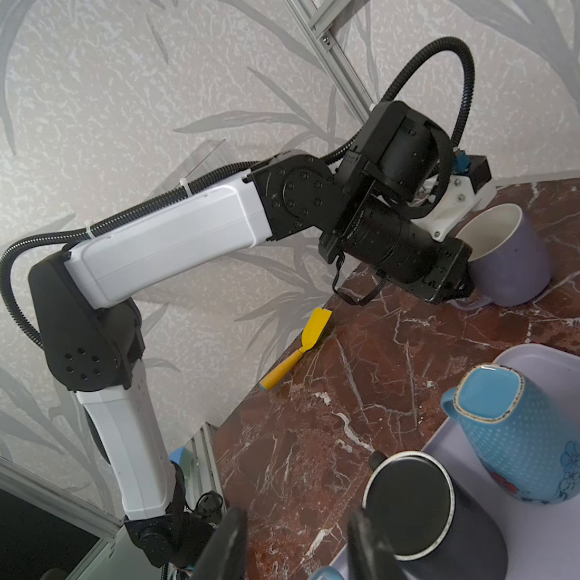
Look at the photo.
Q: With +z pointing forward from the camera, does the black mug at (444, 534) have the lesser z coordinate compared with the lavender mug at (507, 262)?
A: yes
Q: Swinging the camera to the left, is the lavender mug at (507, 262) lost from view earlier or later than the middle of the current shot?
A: earlier
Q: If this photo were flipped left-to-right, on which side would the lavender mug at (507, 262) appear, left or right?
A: left
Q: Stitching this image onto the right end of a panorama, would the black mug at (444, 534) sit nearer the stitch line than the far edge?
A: no
